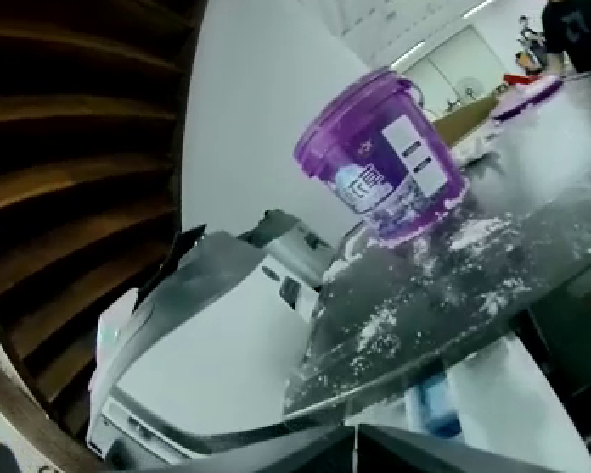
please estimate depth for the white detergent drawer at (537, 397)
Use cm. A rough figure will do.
~8 cm
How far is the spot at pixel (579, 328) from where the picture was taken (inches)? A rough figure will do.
~3 in
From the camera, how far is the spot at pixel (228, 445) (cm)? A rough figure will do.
~37 cm
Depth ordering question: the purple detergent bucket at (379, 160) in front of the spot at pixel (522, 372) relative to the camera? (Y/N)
N
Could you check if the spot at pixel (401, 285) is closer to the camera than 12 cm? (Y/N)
N
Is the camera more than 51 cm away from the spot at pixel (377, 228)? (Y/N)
N
